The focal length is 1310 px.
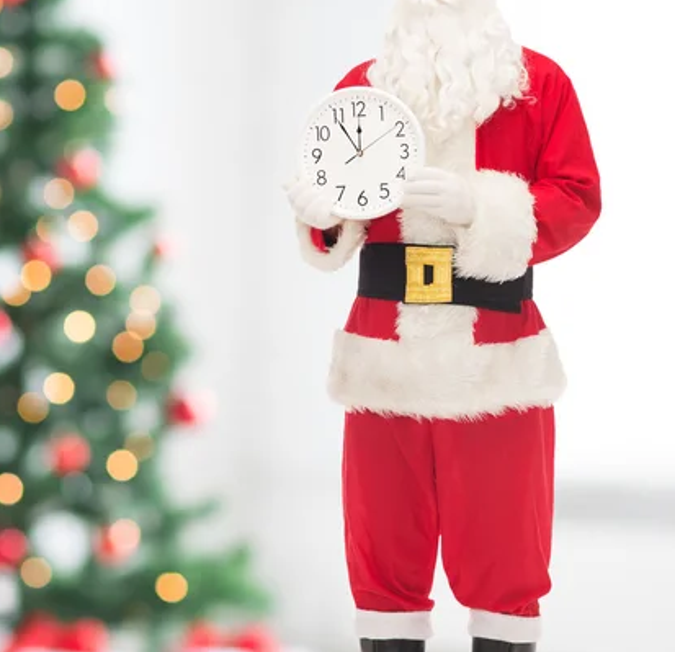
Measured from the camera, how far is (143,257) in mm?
2534

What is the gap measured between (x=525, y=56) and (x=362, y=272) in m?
0.32

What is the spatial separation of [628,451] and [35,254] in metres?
1.63

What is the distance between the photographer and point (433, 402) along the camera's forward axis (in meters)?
1.46

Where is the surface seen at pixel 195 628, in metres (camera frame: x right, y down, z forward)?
(-0.28, 0.59, 2.54)

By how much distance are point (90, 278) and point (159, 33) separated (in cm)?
128

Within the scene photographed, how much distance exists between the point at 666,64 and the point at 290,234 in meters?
1.10

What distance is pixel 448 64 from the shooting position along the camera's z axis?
58.6 inches

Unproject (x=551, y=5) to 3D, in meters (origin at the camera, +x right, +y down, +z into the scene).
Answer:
(0.55, -0.82, 3.35)

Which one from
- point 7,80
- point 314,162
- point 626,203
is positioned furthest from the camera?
point 626,203

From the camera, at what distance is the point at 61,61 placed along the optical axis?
2.45 metres

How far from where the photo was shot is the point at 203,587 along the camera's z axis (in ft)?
8.31

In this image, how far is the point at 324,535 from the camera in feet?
11.6

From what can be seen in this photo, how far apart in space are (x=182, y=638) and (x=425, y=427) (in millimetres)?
1232

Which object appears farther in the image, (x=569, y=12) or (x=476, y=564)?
(x=569, y=12)

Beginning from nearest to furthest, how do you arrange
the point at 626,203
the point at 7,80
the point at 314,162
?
the point at 314,162 < the point at 7,80 < the point at 626,203

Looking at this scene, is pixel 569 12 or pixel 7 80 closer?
pixel 7 80

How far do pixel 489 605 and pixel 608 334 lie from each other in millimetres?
1884

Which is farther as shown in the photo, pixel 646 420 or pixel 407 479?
pixel 646 420

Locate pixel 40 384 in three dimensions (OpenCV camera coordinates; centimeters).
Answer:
(-56, 11, 244)

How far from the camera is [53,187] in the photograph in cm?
244

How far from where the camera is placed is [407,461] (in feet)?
4.95

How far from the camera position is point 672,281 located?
10.7 feet
